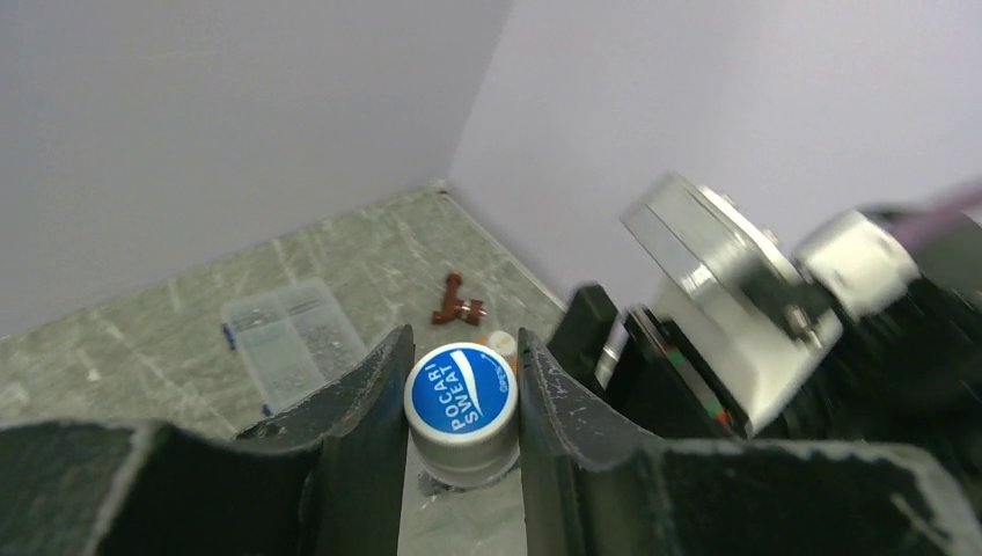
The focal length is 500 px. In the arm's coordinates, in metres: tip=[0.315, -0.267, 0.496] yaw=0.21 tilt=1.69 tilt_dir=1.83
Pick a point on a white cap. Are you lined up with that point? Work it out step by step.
White cap: at (461, 385)
Going straight down, the gripper lands: below the image
Error right in the image ≈ -0.004 m
Error up in the image ≈ -0.024 m (measured parallel to the ground, though from here the point appears above the landing spot)
Image right, in the arm's axes = (cos(yaw), sin(yaw)) = (cos(0.21), sin(0.21)) = (0.978, 0.208)
Image up, in the arm's axes = (-sin(yaw), cos(yaw)) = (-0.208, 0.978)
Move = error right × image right + error up × image up = -0.004 × (0.978, 0.208) + (-0.024) × (-0.208, 0.978) = (0.001, -0.024) m
Target = tip + move = (0.315, -0.267) + (0.001, -0.024) = (0.316, -0.291) m
Length of the move = √(0.001² + (-0.024)²) = 0.024 m
Lined up (within 0.02 m)? 0.024 ≥ 0.02, so no
